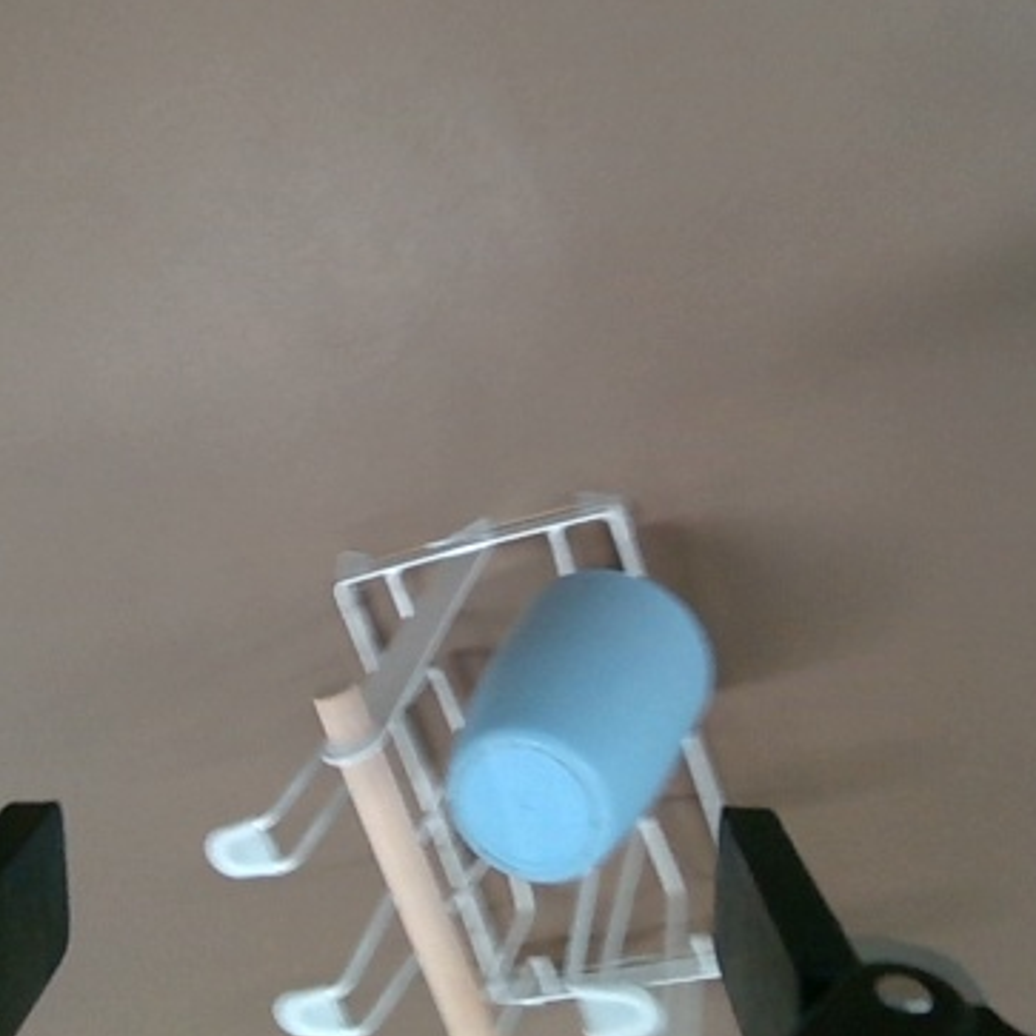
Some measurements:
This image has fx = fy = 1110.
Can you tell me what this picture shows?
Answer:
A light-blue cup lies on a white wire rack with a wooden rod along its side, on a plain brownish surface, with dark gripper fingers at the edges of the view.
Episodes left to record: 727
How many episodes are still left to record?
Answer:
There are 727 episodes left to record.
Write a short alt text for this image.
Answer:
A robot gripper's view of a blue cup on a white wire rack with a wooden bar.
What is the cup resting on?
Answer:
The cup is resting on a white wire rack.
Am I right that the light-blue cup seen at (580, 729) is wider than 3 cm? Reply YES or NO.
Answer:
YES
